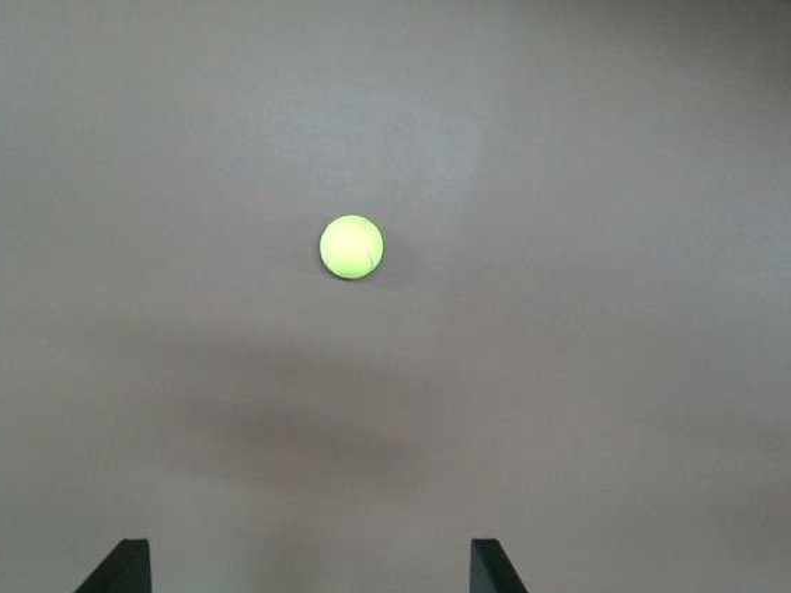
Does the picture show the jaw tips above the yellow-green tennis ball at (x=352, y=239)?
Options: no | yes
no
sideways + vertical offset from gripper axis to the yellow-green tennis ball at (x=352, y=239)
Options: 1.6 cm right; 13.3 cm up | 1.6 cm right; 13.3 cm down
1.6 cm right; 13.3 cm up
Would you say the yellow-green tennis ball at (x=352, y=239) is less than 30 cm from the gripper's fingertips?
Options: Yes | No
No
